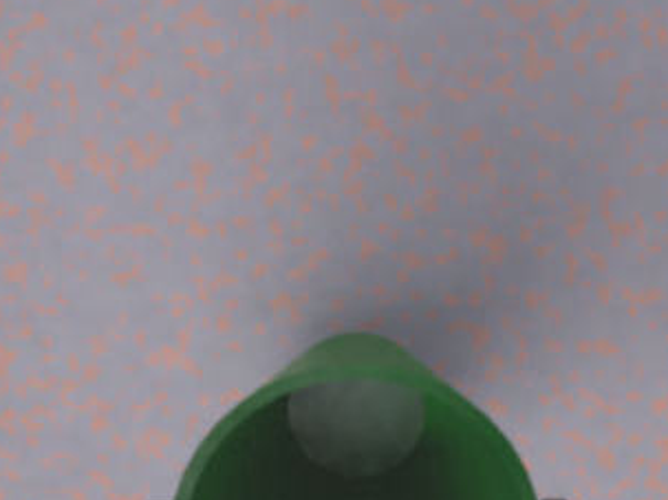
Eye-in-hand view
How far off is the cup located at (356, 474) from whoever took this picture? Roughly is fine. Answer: I'd estimate 25 cm.
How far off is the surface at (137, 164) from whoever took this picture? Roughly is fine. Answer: I'd estimate 25 cm.
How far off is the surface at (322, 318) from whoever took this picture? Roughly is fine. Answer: I'd estimate 25 cm.
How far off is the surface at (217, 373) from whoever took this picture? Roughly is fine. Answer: I'd estimate 25 cm.
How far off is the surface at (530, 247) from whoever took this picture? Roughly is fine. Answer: I'd estimate 25 cm.
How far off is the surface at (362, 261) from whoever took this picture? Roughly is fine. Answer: I'd estimate 25 cm.
